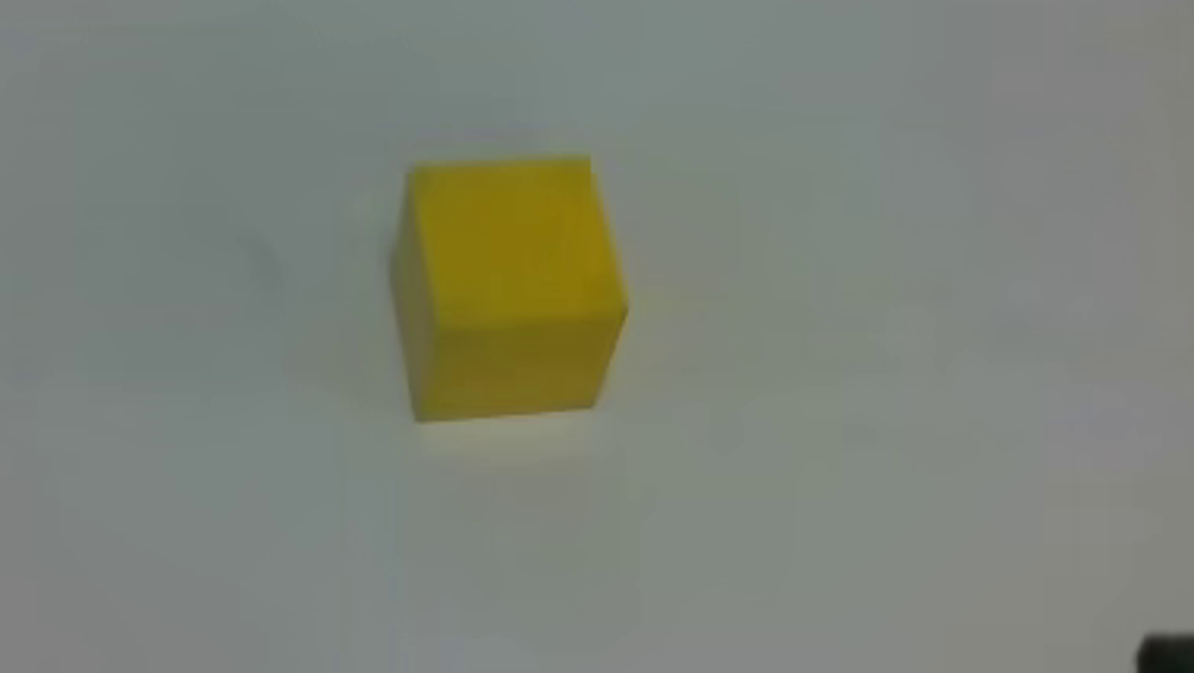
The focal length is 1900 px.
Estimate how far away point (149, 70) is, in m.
0.446
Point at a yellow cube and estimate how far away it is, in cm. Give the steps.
Pixel: (507, 278)
Endpoints: (499, 164), (517, 412)
Apparent size = √((517 - 499)² + (412 - 164)²) = 249 px
True size ≈ 5.2 cm
Distance from the camera = focal length × true size / apparent size = 1900 × 5.2 / 249 = 39.7 cm
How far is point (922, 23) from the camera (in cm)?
48.9
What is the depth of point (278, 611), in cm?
36.5
